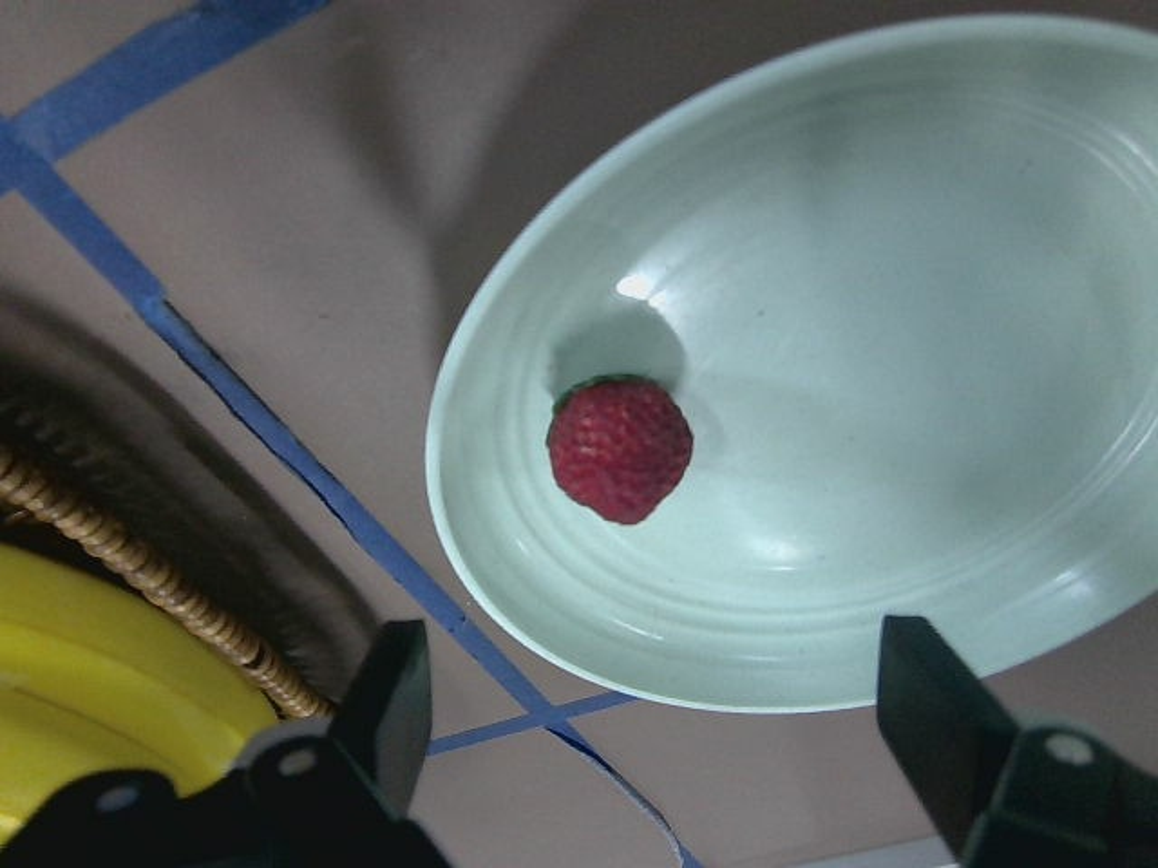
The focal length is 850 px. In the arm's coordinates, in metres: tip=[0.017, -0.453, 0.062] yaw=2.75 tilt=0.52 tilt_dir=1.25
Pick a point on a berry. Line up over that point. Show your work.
Berry: at (621, 434)
Where the gripper would land: (641, 507)
Error right in the picture ≈ -0.004 m
Error up in the picture ≈ 0.016 m
Picture right, in the arm's axes = (cos(yaw), sin(yaw)) = (cos(2.75), sin(2.75)) = (-0.924, 0.382)
Picture up, in the arm's axes = (-sin(yaw), cos(yaw)) = (-0.382, -0.924)
Move = error right × picture right + error up × picture up = -0.004 × (-0.924, 0.382) + 0.016 × (-0.382, -0.924) = (-0.002, -0.016) m
Goal = tip + move = (0.017, -0.453) + (-0.002, -0.016) = (0.015, -0.469) m
Length of the move = √((-0.002)² + (-0.016)²) = 0.016 m
Lined up already (within 0.02 m)? 0.016 < 0.02, so yes
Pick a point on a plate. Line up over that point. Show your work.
Plate: at (874, 254)
Where the gripper would land: (641, 507)
Error right in the picture ≈ 0.051 m
Error up in the picture ≈ 0.044 m
Picture right, in the arm's axes = (cos(yaw), sin(yaw)) = (cos(2.75), sin(2.75)) = (-0.924, 0.382)
Picture up, in the arm's axes = (-sin(yaw), cos(yaw)) = (-0.382, -0.924)
Move = error right × picture right + error up × picture up = 0.051 × (-0.924, 0.382) + 0.044 × (-0.382, -0.924) = (-0.064, -0.021) m
Goal = tip + move = (0.017, -0.453) + (-0.064, -0.021) = (-0.047, -0.474) m
Length of the move = √((-0.064)² + (-0.021)²) = 0.067 m
Lined up already (within 0.02 m)? 0.067 ≥ 0.02, so no
